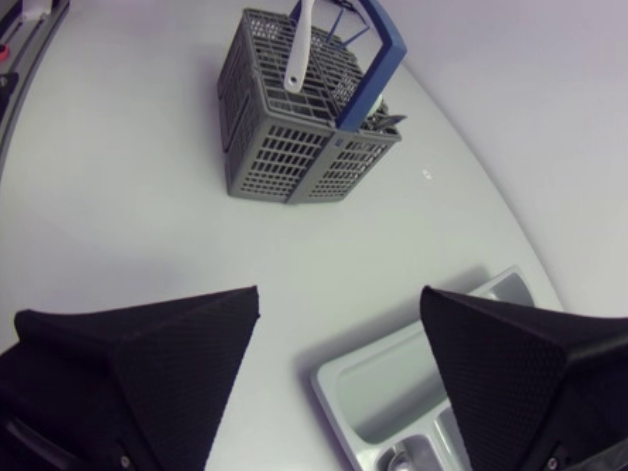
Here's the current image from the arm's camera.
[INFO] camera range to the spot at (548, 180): 0.57 m.
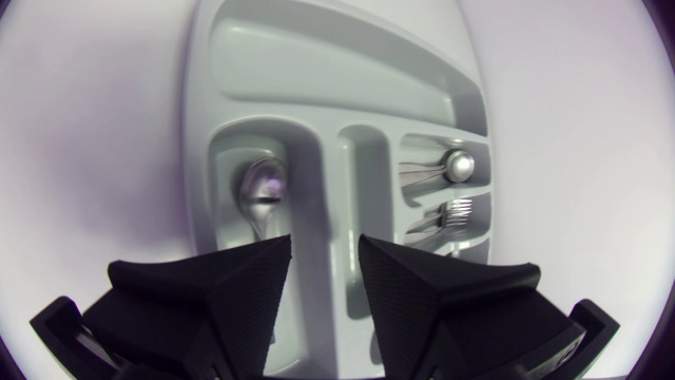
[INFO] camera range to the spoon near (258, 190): 0.13 m.
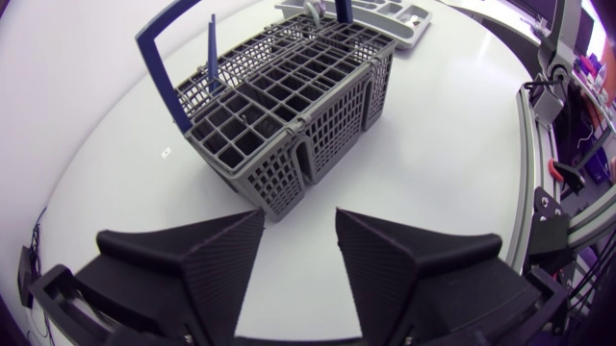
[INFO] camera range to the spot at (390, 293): 0.05 m.
